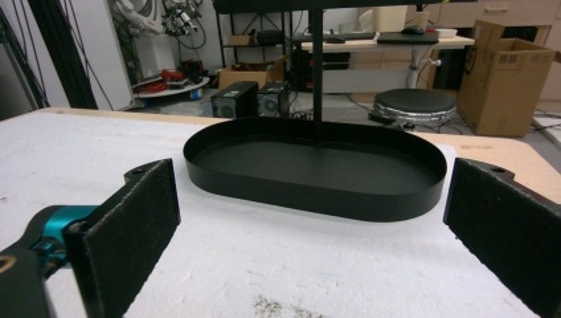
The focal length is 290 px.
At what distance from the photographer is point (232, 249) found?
0.237 metres

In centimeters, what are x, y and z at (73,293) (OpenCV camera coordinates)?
(-14.9, 9.7, 20.5)

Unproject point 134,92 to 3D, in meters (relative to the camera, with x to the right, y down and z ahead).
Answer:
(-1.396, -0.635, 2.738)

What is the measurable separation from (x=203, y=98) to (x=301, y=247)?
2.951 meters

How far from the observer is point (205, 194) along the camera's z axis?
309mm

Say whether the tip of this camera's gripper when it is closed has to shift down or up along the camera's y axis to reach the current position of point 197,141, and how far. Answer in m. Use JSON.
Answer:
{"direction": "up", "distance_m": 0.030}

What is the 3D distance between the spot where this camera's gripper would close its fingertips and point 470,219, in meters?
0.056

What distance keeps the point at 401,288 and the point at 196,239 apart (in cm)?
16.6

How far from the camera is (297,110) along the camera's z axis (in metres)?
2.447

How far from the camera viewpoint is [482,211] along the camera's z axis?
80 millimetres

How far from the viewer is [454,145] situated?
0.427 metres

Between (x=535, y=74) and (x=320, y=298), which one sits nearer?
(x=320, y=298)

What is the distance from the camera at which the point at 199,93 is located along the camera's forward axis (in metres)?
3.032

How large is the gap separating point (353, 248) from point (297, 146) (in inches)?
7.51

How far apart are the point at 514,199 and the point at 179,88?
3142 mm

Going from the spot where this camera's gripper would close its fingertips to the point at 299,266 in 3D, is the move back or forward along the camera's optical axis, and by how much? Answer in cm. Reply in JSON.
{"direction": "forward", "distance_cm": 10.7}

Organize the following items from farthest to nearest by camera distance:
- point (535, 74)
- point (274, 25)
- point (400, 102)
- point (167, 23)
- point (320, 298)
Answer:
point (274, 25), point (167, 23), point (535, 74), point (400, 102), point (320, 298)

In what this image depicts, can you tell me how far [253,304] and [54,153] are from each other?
0.403 m

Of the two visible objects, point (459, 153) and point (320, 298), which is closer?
point (320, 298)

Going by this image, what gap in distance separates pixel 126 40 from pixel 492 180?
10.888 feet

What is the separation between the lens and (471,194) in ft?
0.277

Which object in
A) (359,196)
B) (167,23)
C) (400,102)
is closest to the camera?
(359,196)

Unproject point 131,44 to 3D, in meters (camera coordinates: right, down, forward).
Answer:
(-1.473, -1.130, 2.831)

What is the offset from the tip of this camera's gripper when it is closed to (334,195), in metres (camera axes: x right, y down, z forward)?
(0.039, 0.026, 0.144)

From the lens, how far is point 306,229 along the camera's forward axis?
0.255 m

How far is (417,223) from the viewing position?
0.838ft

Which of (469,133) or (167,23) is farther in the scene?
(167,23)
